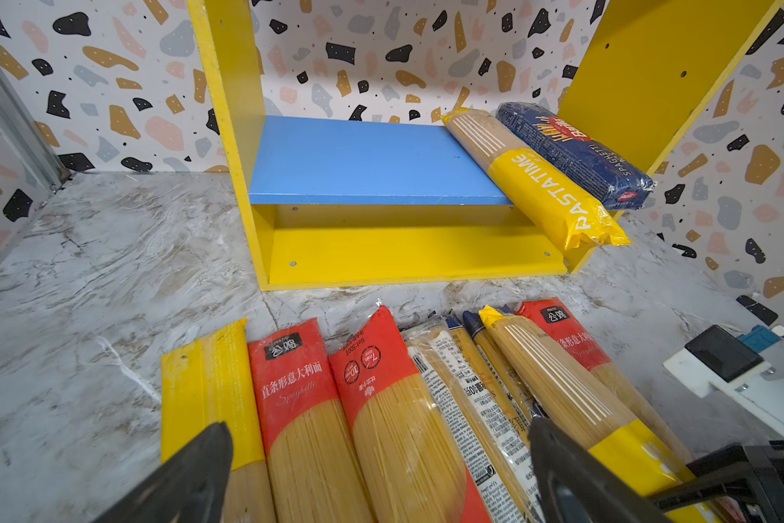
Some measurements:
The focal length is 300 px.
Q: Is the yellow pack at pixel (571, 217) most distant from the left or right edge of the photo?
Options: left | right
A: left
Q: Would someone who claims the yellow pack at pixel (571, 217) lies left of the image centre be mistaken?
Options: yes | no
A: yes
